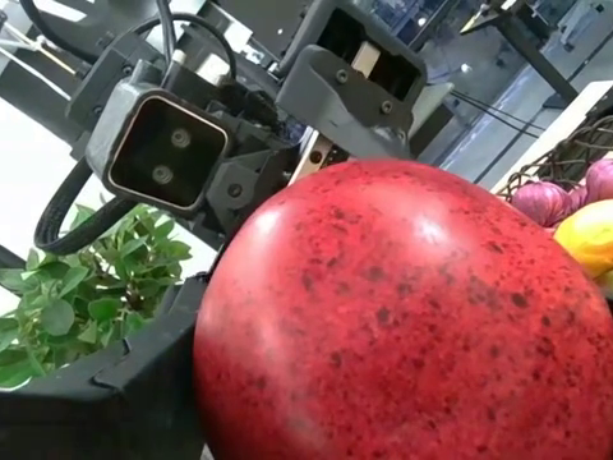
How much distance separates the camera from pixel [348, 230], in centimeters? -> About 6.8 cm
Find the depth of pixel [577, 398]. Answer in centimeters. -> About 5.7 cm
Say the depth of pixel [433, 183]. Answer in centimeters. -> About 7.5 cm
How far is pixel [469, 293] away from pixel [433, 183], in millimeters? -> About 24 mm
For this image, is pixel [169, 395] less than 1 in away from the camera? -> No
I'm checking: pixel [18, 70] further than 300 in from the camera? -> No
